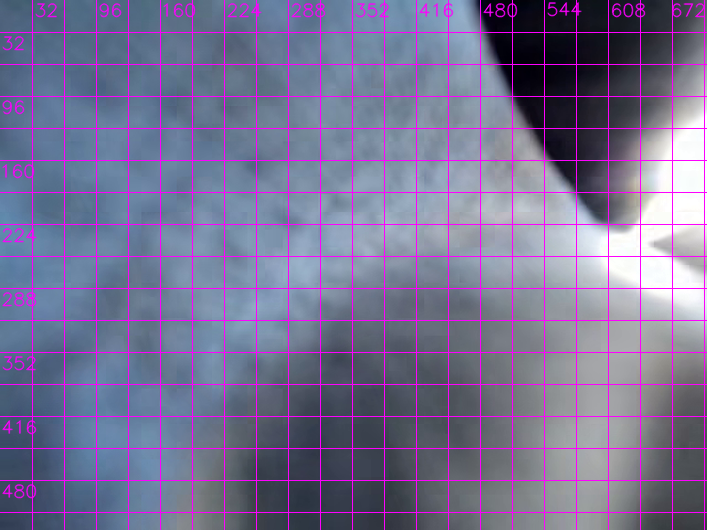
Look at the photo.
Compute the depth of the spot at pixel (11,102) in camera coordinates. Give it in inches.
About 1.8 inches
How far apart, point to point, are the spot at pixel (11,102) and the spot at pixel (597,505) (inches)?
About 3.8 inches
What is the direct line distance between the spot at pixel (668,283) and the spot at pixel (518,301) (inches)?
About 1.3 inches
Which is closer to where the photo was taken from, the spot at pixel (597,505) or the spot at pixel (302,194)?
The spot at pixel (597,505)
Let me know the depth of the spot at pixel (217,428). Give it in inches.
About 2.7 inches
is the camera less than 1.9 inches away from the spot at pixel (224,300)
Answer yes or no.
No
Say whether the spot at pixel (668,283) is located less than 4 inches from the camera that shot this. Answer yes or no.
Yes
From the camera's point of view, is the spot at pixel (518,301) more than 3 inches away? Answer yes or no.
No
